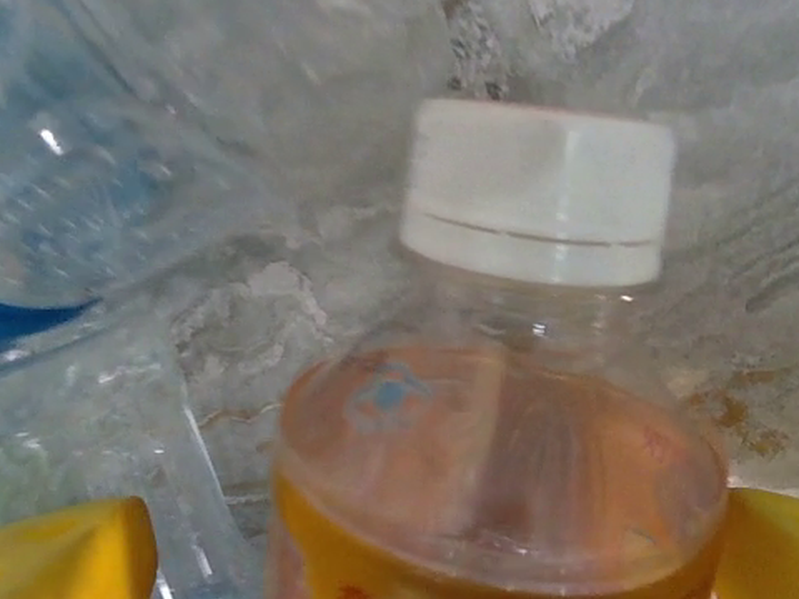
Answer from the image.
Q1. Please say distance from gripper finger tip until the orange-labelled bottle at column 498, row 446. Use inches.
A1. 0.9 in.

